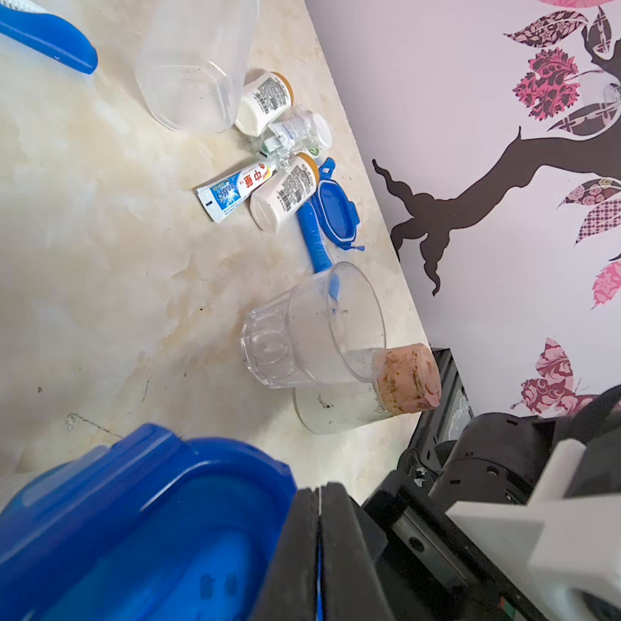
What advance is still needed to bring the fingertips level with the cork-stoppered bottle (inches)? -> 6.8 inches along the approach axis.
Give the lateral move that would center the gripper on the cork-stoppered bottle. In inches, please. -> Approximately 2.7 inches right.
